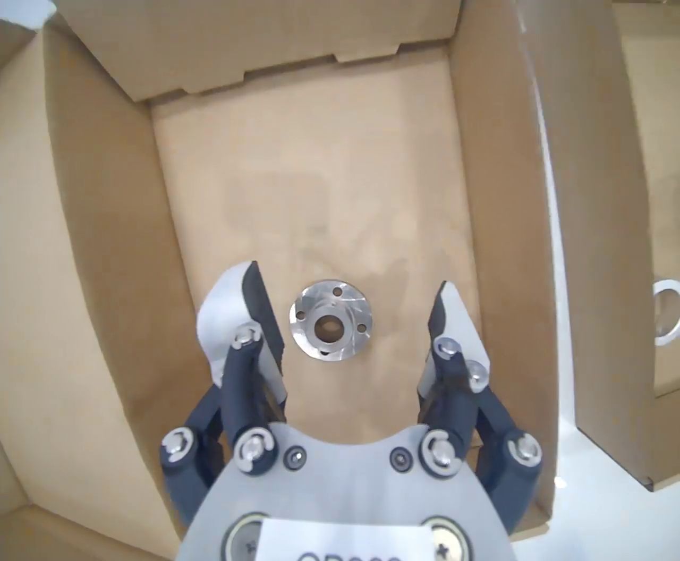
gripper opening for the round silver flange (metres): 0.056
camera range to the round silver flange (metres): 0.175
